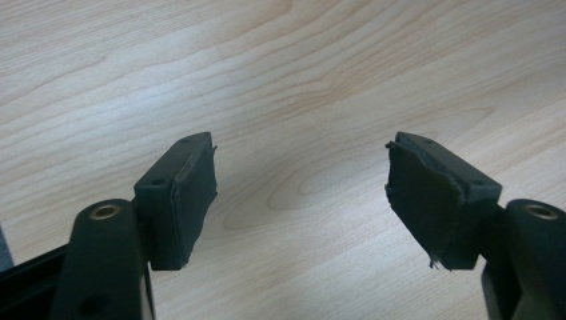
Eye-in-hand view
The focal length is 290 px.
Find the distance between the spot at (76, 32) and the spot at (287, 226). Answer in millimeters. ~183 millimeters
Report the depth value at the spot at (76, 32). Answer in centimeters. Depth: 18.4 centimeters.
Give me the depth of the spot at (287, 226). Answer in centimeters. It's 18.2 centimeters away.
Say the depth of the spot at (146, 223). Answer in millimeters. Approximately 76 millimeters.
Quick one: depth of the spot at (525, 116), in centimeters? 20.9 centimeters, roughly.
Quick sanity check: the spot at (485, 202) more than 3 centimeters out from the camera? yep
